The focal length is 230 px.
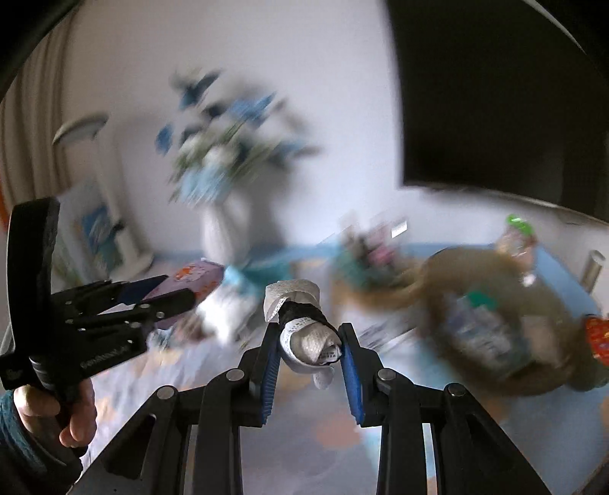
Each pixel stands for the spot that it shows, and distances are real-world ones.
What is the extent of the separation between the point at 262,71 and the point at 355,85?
0.609ft

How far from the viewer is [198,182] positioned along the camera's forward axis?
0.354m

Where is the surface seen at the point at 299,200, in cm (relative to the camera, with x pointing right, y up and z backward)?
(-1.6, 13.8, -49.2)

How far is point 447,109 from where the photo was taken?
0.270 m

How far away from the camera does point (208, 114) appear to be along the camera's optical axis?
14.57 inches

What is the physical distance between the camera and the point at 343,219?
1.651 ft

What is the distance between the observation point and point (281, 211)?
0.510 meters

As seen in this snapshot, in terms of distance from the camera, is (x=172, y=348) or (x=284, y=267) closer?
(x=172, y=348)

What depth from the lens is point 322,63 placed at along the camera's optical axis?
1.064 feet

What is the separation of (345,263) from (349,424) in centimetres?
16.2

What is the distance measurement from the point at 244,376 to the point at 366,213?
18.26 inches

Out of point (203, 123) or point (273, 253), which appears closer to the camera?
point (203, 123)

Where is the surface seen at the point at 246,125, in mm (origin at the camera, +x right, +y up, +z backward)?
(-117, 268, -385)

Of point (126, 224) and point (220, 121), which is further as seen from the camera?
point (126, 224)

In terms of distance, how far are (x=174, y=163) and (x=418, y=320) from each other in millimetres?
583

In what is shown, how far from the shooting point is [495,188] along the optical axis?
32.3cm

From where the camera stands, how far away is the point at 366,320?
0.203 meters

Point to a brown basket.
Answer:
[506,324]
